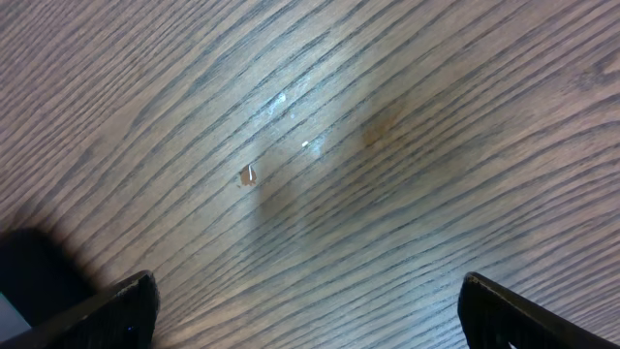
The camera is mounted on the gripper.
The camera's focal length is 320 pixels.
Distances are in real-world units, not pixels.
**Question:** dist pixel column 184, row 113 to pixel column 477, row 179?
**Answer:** 160 millimetres.

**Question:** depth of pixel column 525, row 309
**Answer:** 69 millimetres.

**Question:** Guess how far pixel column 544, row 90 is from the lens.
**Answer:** 150 millimetres.

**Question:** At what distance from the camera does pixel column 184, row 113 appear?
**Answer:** 173 millimetres.

